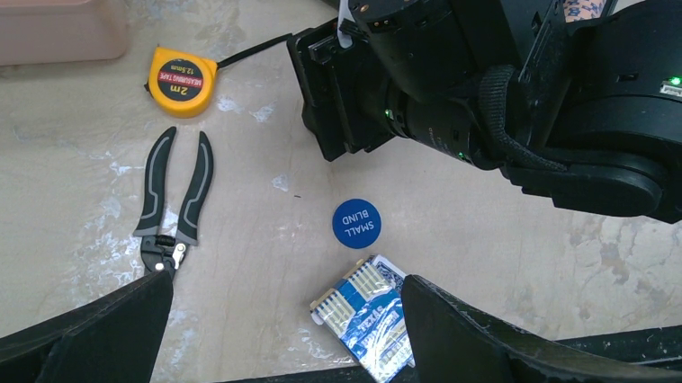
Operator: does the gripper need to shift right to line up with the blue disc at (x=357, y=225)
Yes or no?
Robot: Yes.
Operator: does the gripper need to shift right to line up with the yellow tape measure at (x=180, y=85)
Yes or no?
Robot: No.
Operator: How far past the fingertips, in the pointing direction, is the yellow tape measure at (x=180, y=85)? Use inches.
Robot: About 9.4 in.
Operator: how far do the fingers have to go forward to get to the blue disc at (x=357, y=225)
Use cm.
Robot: About 16.7 cm.
